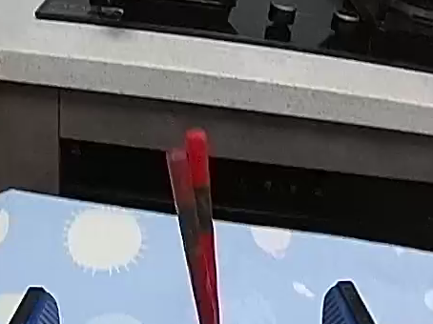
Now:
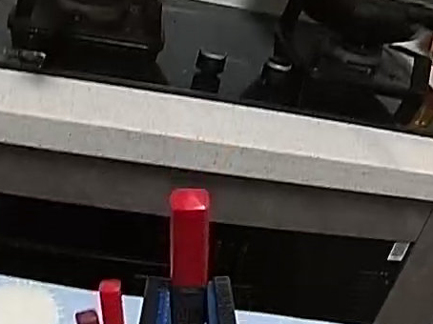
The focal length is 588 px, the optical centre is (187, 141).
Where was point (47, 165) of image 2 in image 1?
[127, 111]
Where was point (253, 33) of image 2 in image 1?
out of view
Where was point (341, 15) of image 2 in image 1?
out of view
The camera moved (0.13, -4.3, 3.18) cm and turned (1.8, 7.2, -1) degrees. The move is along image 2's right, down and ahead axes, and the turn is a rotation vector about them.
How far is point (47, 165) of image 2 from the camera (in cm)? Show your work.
Match in image 1: (127, 111)
Lens distortion: small
With the camera's turn undone = (127, 111) rotated by (-1.8, -7.2, 1) degrees = (51, 127)
Shift in y = 127 - 165 = -38 px
Pixels from centre = 127 - 141 = -14 px
Depth = (focal length × move down - pixels from centre × move ahead) / shift = (588 × (-4.3) - (-14) × 3.18) / (-38) = (-2528.4 - (-44.52)) / (-38) = -2483.88 / (-38) = 65.4 cm
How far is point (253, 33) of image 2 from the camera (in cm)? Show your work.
Match in image 1: out of view, so can't triangulate
Estimated depth ≈ 100.2 cm
